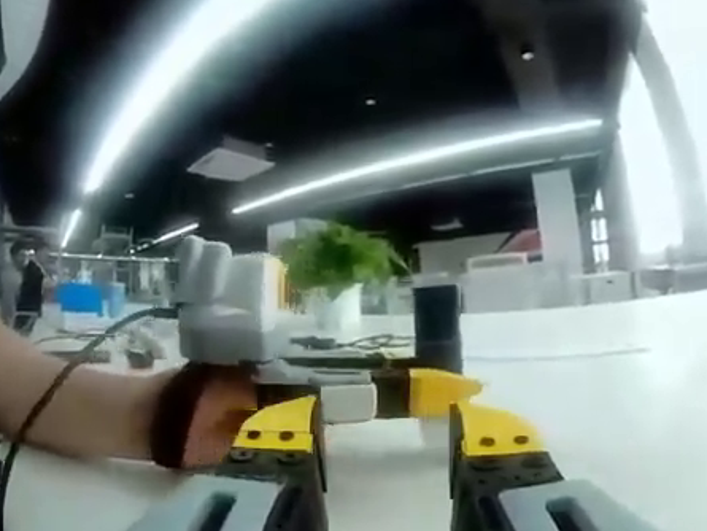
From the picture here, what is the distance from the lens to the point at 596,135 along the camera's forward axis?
327.6cm

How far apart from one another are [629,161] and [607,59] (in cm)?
122.9

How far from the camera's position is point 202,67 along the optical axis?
229.8 cm

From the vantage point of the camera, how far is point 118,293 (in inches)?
48.89

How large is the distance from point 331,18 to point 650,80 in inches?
98.96

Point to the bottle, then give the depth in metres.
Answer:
(436, 321), 0.214 metres

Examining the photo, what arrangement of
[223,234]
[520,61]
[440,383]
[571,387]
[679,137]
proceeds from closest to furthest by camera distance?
[440,383] < [571,387] < [679,137] < [520,61] < [223,234]

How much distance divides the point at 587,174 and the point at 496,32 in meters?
3.470

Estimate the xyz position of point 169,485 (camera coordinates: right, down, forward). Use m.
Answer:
(-0.132, 0.150, 0.168)

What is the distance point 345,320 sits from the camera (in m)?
0.988

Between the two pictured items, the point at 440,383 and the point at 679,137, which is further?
the point at 679,137

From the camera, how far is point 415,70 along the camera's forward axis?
8.347ft

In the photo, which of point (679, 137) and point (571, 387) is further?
point (679, 137)

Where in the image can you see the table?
(703, 391)

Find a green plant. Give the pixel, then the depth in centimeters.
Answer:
[329,261], 93.3 centimeters

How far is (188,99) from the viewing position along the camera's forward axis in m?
2.679

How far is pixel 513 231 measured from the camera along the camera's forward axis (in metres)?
4.663

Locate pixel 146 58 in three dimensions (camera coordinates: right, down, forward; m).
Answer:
(-1.787, -1.628, 2.000)

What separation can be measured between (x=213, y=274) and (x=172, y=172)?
15.529 ft

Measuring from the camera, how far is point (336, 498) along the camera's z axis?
168 millimetres
